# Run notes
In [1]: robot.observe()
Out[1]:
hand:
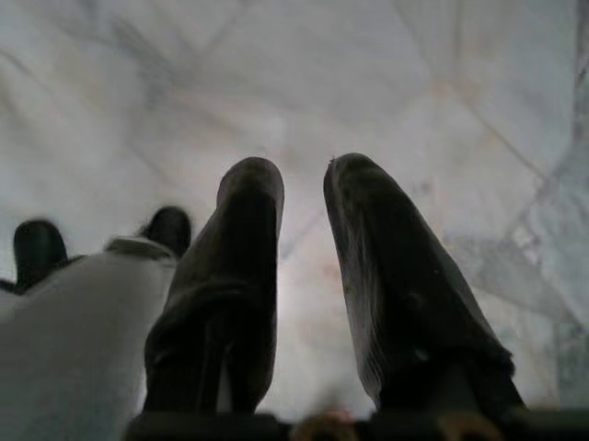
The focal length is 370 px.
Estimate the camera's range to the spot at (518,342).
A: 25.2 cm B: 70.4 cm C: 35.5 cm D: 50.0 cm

B

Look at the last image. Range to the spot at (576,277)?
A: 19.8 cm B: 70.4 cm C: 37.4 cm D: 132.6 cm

B

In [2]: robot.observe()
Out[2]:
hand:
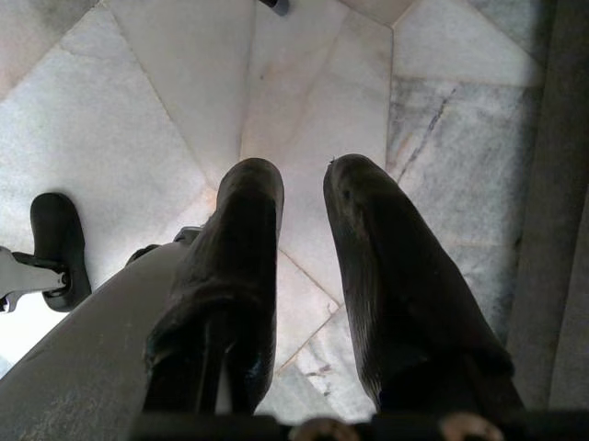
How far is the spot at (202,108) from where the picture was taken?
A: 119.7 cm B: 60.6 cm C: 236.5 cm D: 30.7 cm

B

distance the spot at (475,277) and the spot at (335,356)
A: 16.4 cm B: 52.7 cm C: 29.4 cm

C

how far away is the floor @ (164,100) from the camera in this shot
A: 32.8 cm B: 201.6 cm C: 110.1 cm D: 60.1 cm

D

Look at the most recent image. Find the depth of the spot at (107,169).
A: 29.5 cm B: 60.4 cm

B

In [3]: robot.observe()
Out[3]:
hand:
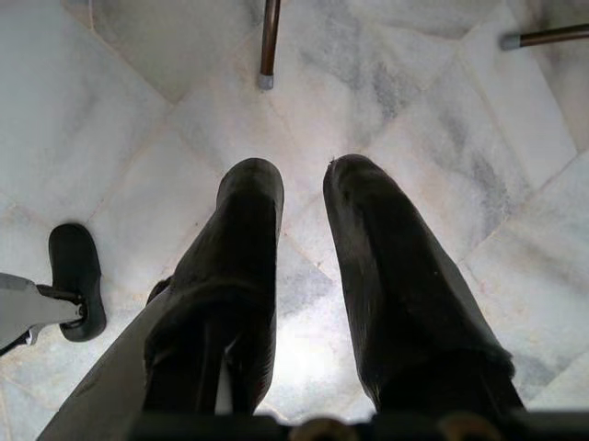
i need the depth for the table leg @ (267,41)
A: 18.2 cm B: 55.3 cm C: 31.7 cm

B

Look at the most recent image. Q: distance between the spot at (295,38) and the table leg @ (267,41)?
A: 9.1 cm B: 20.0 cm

A

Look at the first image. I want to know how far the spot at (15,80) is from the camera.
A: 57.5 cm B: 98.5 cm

A

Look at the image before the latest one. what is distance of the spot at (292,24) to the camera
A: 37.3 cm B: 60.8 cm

B

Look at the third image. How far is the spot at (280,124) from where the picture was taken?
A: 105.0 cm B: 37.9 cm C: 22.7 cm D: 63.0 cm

D

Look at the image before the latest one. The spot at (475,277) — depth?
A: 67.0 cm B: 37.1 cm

A

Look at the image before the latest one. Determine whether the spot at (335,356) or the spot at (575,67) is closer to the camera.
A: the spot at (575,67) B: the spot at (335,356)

A

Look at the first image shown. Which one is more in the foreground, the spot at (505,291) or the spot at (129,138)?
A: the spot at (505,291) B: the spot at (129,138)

B

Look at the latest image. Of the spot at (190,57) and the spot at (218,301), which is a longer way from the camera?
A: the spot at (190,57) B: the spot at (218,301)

A

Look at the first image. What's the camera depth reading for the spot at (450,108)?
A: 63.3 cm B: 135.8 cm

A

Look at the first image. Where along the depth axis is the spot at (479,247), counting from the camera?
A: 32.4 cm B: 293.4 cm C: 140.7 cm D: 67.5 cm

D

